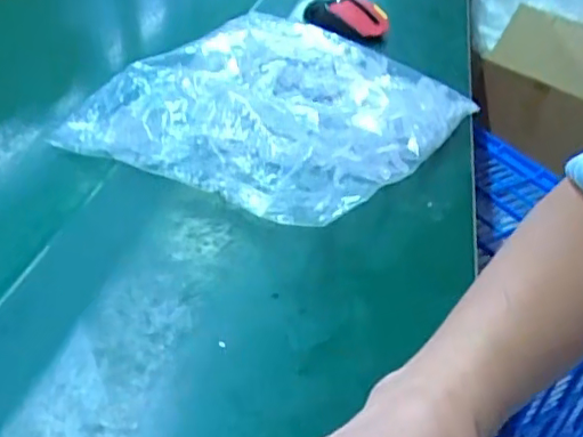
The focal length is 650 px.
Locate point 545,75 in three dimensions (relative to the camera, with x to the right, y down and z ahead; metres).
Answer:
(0.598, -0.335, 1.550)

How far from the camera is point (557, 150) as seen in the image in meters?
1.475

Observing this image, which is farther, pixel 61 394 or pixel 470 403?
pixel 61 394

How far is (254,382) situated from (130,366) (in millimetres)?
73

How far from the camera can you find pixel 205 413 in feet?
1.192

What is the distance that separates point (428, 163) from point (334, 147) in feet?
0.328

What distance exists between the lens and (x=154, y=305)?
42.1 centimetres

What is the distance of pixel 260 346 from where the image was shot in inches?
15.96

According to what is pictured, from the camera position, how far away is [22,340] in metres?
0.379

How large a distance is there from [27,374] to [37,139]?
0.847ft

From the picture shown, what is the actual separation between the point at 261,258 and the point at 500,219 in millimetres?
706

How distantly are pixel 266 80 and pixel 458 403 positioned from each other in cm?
43.8

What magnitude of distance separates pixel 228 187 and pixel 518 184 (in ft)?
2.552

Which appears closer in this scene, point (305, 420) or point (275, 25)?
point (305, 420)

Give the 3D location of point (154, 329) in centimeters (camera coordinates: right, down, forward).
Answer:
(-8.5, 6.8, 40.4)

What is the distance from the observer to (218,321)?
41.4cm

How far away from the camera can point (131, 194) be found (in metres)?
0.520

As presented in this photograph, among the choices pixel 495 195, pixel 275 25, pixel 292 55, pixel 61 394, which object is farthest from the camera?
pixel 495 195

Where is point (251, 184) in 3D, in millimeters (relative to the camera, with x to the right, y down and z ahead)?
(-32, -28, 525)

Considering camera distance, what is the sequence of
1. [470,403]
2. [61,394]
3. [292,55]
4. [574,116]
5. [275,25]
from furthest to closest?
[574,116] > [275,25] > [292,55] > [61,394] > [470,403]

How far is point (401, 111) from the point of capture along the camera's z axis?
646mm

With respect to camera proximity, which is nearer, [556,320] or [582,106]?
[556,320]

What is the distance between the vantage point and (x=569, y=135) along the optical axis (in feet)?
4.926
